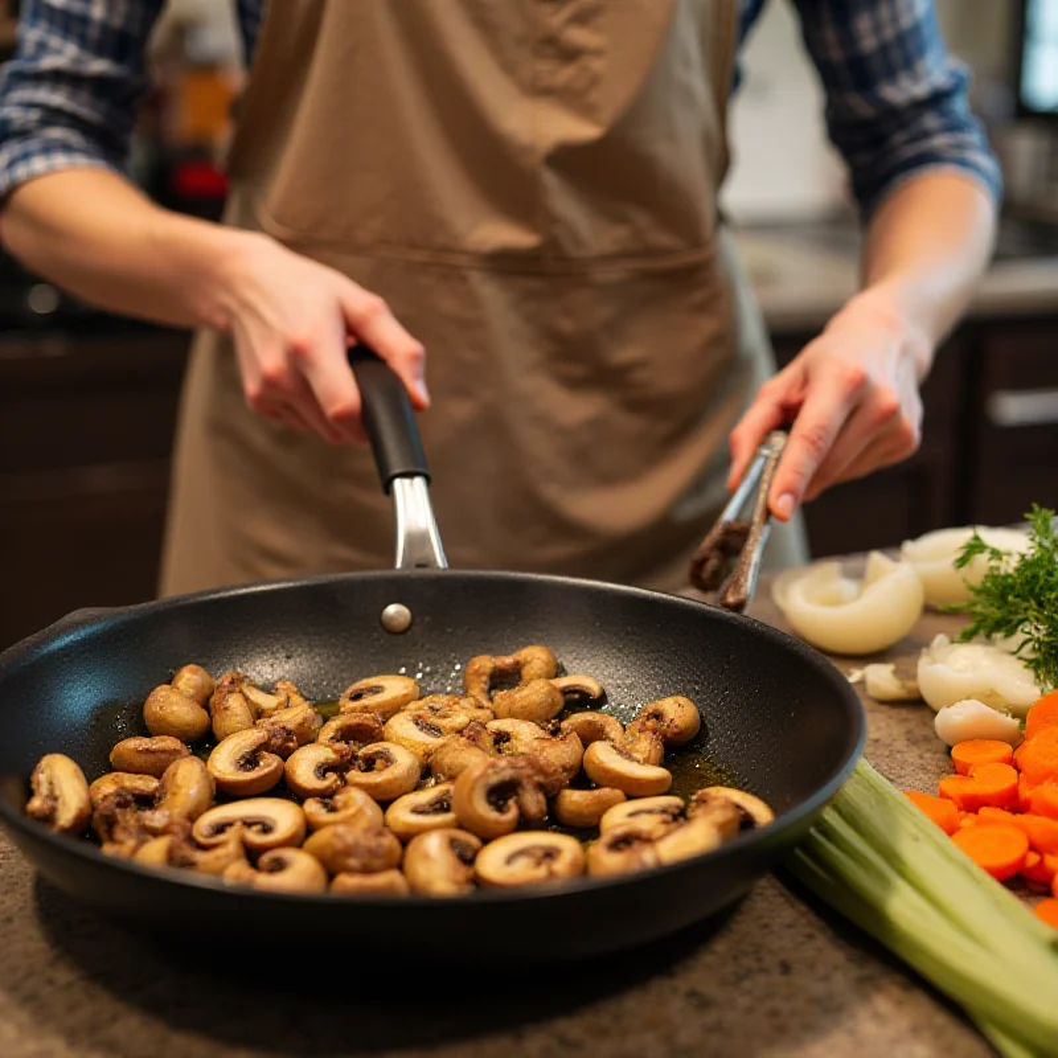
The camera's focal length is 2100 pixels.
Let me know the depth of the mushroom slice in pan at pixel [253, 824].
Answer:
77.9 cm
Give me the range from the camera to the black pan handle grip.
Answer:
96.2 cm
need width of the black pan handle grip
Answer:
2.3 cm
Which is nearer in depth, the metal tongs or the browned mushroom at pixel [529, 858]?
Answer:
The browned mushroom
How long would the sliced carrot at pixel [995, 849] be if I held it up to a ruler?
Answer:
2.8 cm
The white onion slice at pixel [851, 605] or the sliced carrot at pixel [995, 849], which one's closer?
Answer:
The sliced carrot
